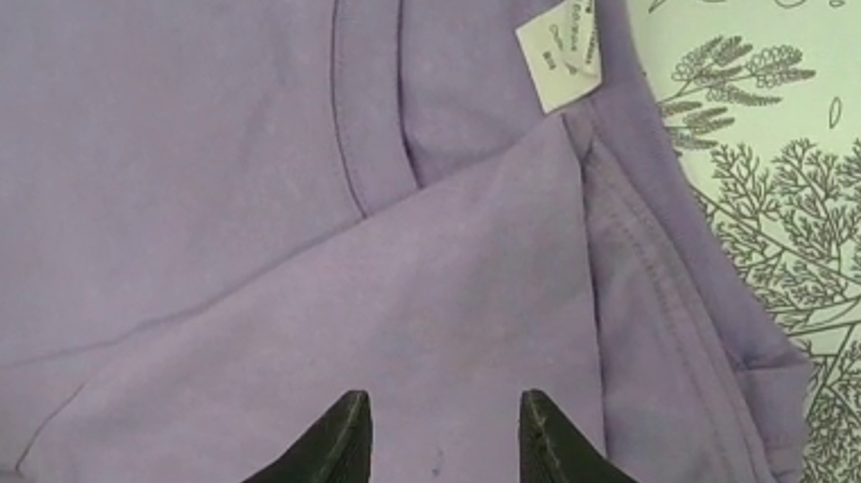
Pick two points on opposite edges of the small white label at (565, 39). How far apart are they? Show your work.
True size ≈ 2.1 cm
Endpoints: (521, 44), (595, 37)
Size in pixels = √((595 − 521)² + (44 − 37)²) = 74 px
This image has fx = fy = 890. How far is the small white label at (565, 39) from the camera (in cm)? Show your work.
Depth = focal length × true size ÷ size in pixels = 890 × 2.1 ÷ 74 = 25.3 cm
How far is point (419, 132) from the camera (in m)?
0.258
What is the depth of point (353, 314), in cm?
26.5
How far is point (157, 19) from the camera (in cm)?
28.2
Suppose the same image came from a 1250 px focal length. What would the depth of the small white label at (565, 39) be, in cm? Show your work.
Depth = focal length × true size ÷ size in pixels = 1250 × 2.1 ÷ 74 = 35.5 cm
